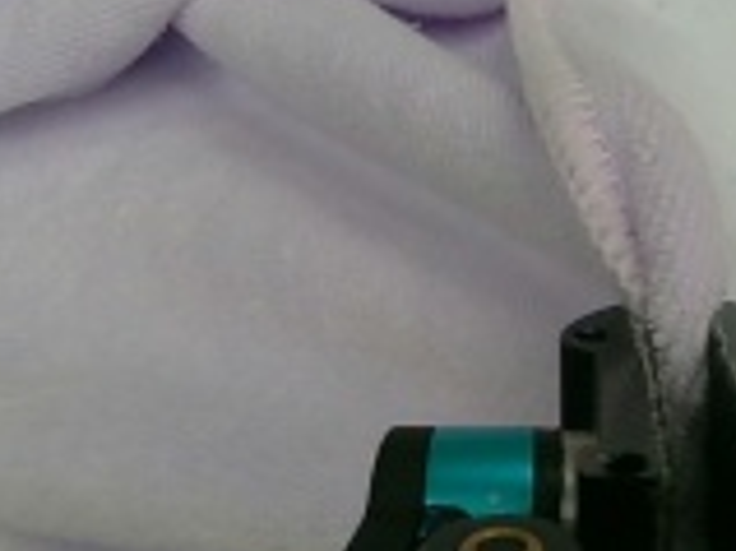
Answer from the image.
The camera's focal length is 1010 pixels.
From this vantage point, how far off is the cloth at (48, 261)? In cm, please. 22.6 cm
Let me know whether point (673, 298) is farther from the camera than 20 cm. no
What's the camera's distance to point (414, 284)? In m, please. 0.207 m
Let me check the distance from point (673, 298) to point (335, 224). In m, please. 0.115 m
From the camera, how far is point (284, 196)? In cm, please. 21.9 cm
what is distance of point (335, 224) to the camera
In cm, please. 21.5 cm
